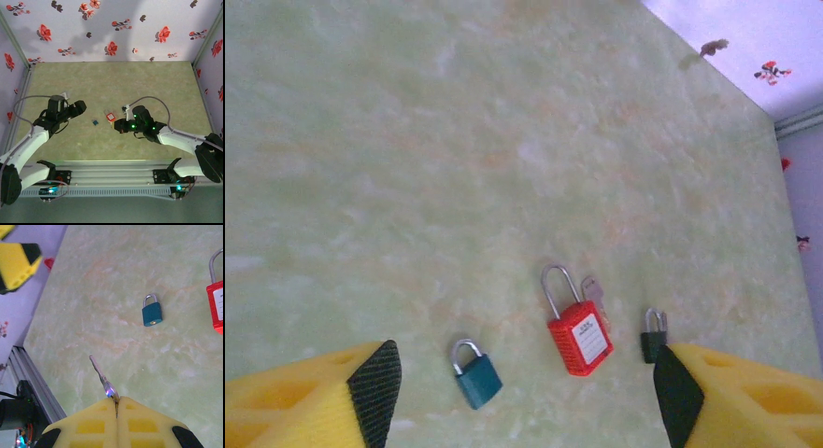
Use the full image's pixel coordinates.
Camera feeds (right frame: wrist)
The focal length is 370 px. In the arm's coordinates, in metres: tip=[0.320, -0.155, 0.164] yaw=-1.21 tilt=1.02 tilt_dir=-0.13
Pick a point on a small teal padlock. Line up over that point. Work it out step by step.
Small teal padlock: pixel (476, 371)
Spot straight below the gripper: (369, 345)
Gap right in the picture ≈ 0.064 m
Gap up in the picture ≈ -0.014 m
Picture right, in the arm's axes = (cos(yaw), sin(yaw)) = (cos(-1.21), sin(-1.21)) = (0.353, -0.936)
Picture up, in the arm's axes = (-sin(yaw), cos(yaw)) = (0.936, 0.353)
Move = gap right × picture right + gap up × picture up = 0.064 × (0.353, -0.936) + (-0.014) × (0.936, 0.353) = (0.009, -0.065) m
Target = tip + move = (0.320, -0.155) + (0.009, -0.065) = (0.329, -0.220) m
Distance to move = √(0.009² + (-0.065)²) = 0.066 m
Lined up before the move (within 0.02 m)? 0.066 ≥ 0.02, so no
